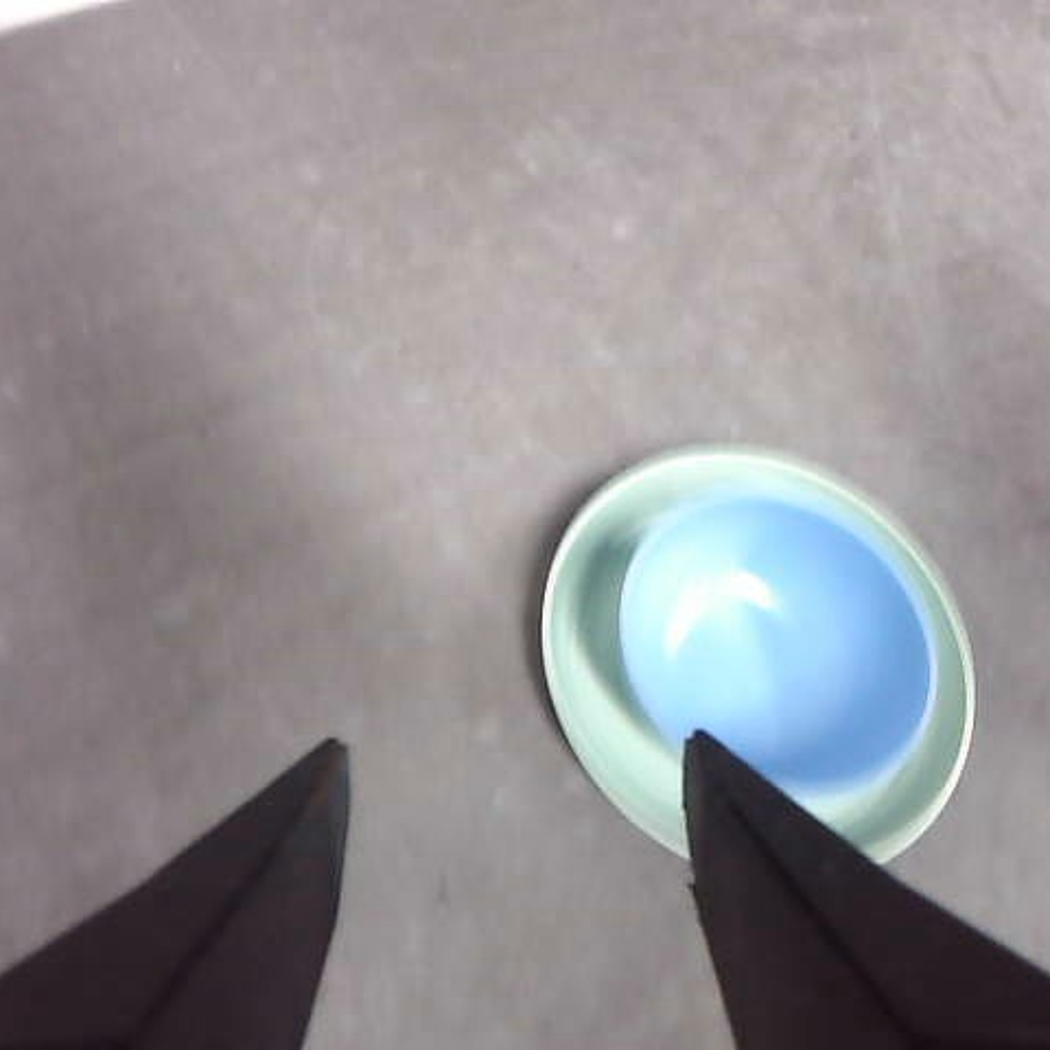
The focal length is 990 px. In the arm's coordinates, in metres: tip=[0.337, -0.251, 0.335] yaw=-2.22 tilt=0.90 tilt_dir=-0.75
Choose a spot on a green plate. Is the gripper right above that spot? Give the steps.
Green plate: pixel (631, 764)
Going straight down, the gripper lands at: (422, 1003)
Gap right in the picture: about 0.085 m
Gap up in the picture: about 0.093 m
Picture right, in the arm's axes = (cos(yaw), sin(yaw)) = (cos(-2.22), sin(-2.22)) = (-0.605, -0.797)
Picture up, in the arm's axes = (-sin(yaw), cos(yaw)) = (0.797, -0.605)
Move = gap right * picture right + gap up * picture up = 0.085 * (-0.605, -0.797) + 0.093 * (0.797, -0.605) = (0.023, -0.124) m
Target = tip + move = (0.337, -0.251) + (0.023, -0.124) = (0.360, -0.375) m
Distance to move = sqrt(0.023^2 + (-0.124)^2) = 0.126 m
Lined up (within 0.02 m)? 0.126 >= 0.02, so no
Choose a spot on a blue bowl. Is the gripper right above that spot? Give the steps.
Blue bowl: pixel (773, 635)
Going straight down, the gripper lands at: (422, 1003)
Gap right in the picture: about 0.157 m
Gap up in the picture: about 0.158 m
Picture right, in the arm's axes = (cos(yaw), sin(yaw)) = (cos(-2.22), sin(-2.22)) = (-0.605, -0.797)
Picture up, in the arm's axes = (-sin(yaw), cos(yaw)) = (0.797, -0.605)
Move = gap right * picture right + gap up * picture up = 0.157 * (-0.605, -0.797) + 0.158 * (0.797, -0.605) = (0.031, -0.221) m
Target = tip + move = (0.337, -0.251) + (0.031, -0.221) = (0.368, -0.472) m
Distance to move = sqrt(0.031^2 + (-0.221)^2) = 0.223 m
Lined up (within 0.02 m)? 0.223 >= 0.02, so no
